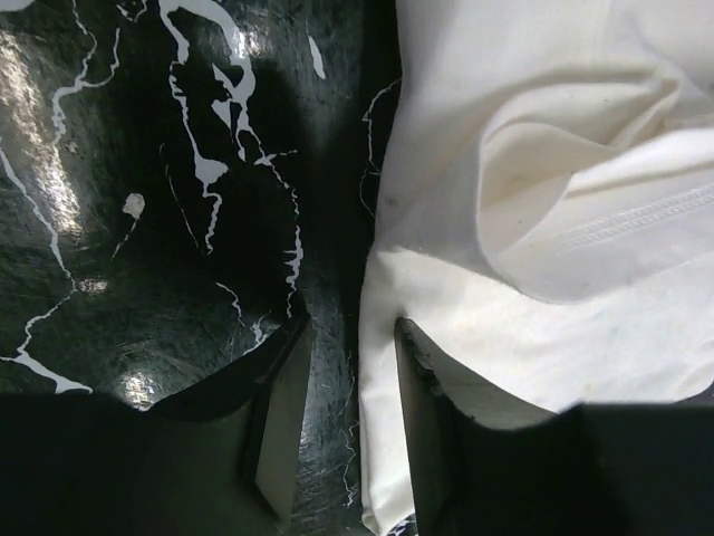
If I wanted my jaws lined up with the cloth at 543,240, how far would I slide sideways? 6 centimetres to the right
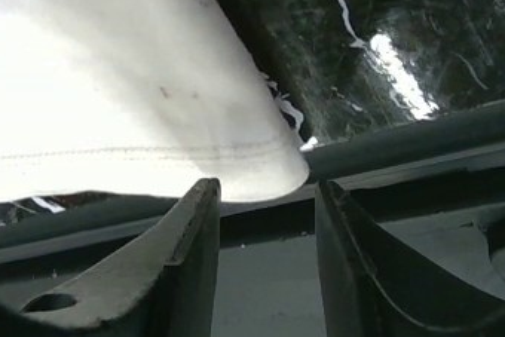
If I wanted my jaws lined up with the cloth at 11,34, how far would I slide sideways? 6 centimetres to the left
